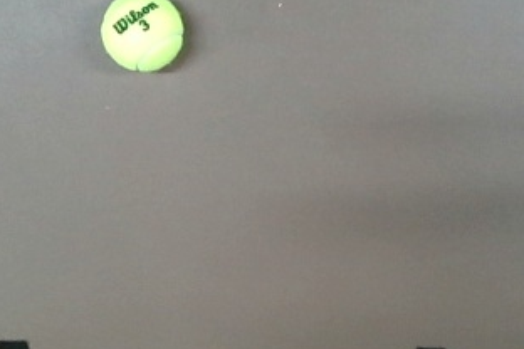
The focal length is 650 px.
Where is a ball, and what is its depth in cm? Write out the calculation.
Pixel: (141, 26)
Endpoints: (101, 31), (182, 31)
Apparent size = 182 − 101 = 81 px
Physical size ≈ 6.6 cm
Distance from the camera = focal length × physical size / apparent size = 650 × 6.6 / 81 = 53.0 cm
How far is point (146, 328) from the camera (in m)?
0.63
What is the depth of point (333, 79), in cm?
60.5
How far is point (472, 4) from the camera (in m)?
0.60
